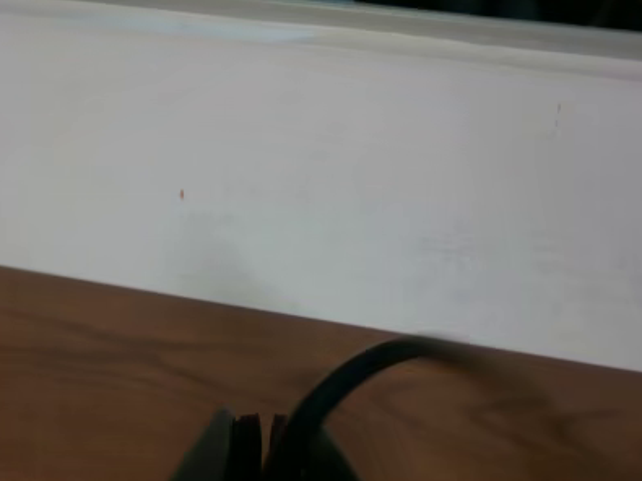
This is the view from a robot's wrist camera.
Query: What's the extra depth of the surface at <158, 285> beyond the surface at <364, 28>?
Result: 21.2 cm.
